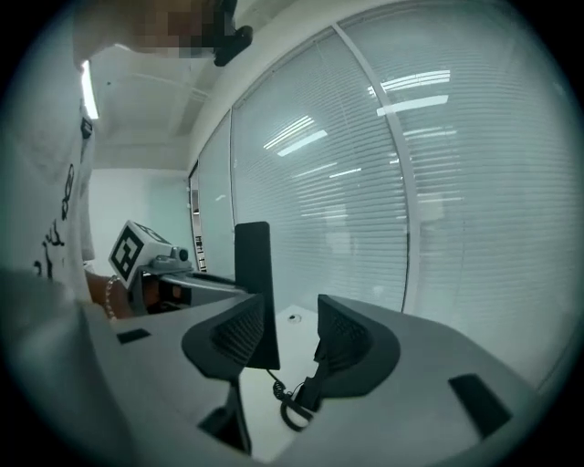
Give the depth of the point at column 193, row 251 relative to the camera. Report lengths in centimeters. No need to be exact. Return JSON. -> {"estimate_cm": 248}
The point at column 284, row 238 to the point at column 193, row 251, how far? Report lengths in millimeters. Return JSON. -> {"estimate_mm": 2656}
